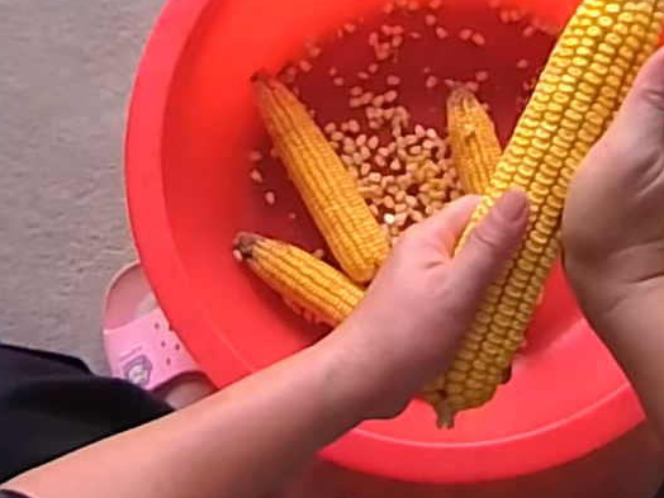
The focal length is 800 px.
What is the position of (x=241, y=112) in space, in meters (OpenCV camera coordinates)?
(-0.086, -0.132, 0.780)

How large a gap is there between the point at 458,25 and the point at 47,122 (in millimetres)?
428

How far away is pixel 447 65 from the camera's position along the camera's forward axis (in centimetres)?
79.0

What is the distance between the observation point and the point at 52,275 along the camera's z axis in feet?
2.716

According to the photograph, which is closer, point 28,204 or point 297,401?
point 297,401

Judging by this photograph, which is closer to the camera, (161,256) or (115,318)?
(161,256)

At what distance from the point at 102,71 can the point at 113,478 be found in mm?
582

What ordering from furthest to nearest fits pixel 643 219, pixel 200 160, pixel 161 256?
pixel 200 160 → pixel 161 256 → pixel 643 219

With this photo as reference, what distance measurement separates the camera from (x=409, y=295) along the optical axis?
14.25 inches

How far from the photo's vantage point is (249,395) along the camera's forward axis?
14.15 inches

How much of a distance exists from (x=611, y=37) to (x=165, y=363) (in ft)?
1.709

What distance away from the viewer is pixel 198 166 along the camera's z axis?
2.399 ft

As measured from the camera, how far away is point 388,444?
626 millimetres

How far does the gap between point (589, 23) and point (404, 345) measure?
17.0 cm

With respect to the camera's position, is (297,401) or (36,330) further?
(36,330)

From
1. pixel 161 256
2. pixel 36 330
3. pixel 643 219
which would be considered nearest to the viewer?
pixel 643 219

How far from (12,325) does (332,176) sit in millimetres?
350

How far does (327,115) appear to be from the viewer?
798mm

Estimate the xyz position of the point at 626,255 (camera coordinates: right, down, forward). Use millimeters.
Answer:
(129, 3, 339)

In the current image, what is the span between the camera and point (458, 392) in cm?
38.2

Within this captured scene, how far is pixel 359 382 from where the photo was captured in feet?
1.182

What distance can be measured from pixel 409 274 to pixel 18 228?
0.582 meters

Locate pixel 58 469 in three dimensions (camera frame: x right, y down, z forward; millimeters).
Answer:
(-114, 93, 348)
